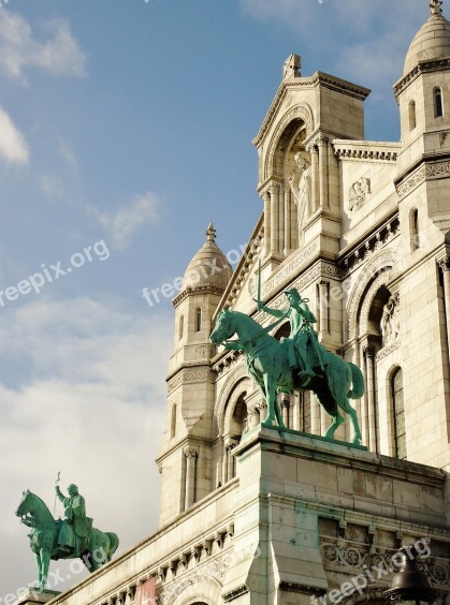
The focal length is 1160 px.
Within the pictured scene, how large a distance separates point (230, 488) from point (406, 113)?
1388 centimetres

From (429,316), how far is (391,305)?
5.18 metres

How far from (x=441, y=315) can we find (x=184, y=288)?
19.2 metres

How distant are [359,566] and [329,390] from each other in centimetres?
499

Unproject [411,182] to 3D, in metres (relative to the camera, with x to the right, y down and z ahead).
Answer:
(5.60, -3.59, 34.70)

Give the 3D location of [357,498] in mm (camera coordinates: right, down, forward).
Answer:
(3239, 4806, 28340)

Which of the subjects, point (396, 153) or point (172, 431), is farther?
point (172, 431)

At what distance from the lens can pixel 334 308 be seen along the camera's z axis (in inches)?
1529

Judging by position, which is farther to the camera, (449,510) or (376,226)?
(376,226)

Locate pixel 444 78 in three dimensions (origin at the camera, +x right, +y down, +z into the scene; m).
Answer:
(6.82, -6.97, 36.02)

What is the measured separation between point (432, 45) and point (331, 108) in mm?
7329

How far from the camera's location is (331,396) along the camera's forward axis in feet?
100

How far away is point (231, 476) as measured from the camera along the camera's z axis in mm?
42976

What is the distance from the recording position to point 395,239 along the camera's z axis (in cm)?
3660

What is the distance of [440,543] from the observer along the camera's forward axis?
28.7m

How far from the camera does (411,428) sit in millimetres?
31282

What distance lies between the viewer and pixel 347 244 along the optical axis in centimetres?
3938

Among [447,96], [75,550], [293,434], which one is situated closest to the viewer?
[293,434]

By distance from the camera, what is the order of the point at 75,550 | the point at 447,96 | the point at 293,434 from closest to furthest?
the point at 293,434
the point at 447,96
the point at 75,550

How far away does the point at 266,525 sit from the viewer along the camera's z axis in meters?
26.8

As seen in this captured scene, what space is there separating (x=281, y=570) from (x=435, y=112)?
52.7 ft

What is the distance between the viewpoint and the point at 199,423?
4517 cm
